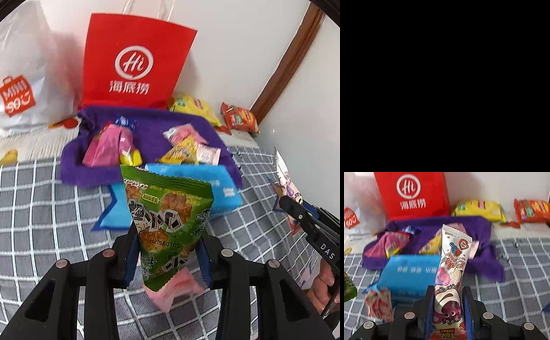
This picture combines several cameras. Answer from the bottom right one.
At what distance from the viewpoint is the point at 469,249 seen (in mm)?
130

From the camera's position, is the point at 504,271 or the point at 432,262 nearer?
the point at 432,262

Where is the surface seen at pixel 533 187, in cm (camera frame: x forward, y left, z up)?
(42.3, -35.8, 28.4)

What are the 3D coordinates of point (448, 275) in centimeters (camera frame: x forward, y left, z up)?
(11.5, -0.1, -1.7)

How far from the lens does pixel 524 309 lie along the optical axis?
0.208 metres

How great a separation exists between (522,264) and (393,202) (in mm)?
445

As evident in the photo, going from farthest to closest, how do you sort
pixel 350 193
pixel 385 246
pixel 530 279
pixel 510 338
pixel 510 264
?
1. pixel 350 193
2. pixel 385 246
3. pixel 510 264
4. pixel 530 279
5. pixel 510 338

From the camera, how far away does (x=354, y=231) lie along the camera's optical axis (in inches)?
18.29

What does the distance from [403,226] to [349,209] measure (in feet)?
0.759

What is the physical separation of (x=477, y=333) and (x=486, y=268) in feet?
0.712

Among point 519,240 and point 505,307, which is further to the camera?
point 519,240

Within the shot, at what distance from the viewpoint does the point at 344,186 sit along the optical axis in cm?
32.2

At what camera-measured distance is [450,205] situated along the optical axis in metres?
0.526

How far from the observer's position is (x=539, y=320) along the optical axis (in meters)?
0.182

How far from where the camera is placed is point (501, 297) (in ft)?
0.782

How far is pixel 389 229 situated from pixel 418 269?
278mm

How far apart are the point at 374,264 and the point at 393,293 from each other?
0.134 metres

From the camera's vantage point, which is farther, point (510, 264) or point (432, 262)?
point (510, 264)

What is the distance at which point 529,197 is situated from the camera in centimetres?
45.8

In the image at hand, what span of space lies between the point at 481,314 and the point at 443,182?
0.403m

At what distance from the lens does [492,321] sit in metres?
0.070

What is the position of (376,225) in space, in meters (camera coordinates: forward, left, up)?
(0.473, 0.279, 0.119)

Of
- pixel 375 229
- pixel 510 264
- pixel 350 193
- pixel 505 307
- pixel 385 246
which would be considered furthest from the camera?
pixel 375 229
